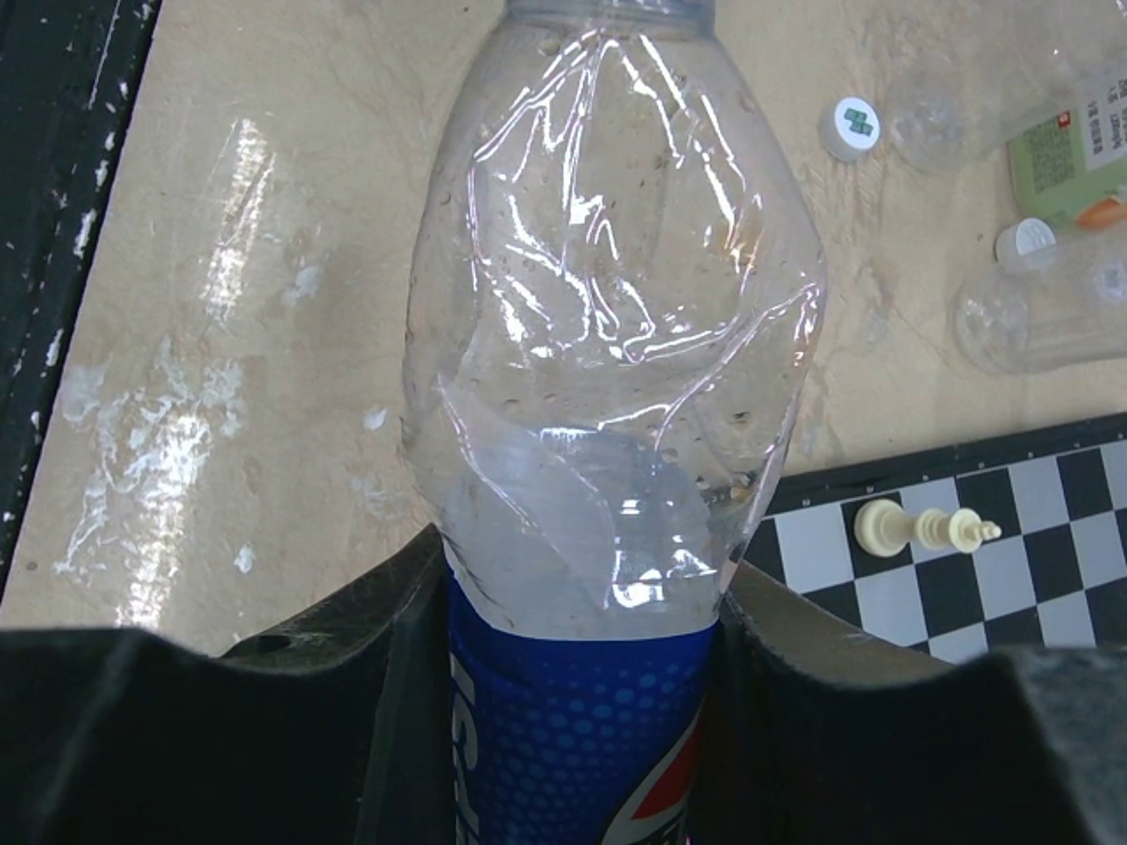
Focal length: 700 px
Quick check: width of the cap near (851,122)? 0.033 metres, roughly.
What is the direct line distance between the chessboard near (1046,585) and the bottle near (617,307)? About 0.376 metres apart.
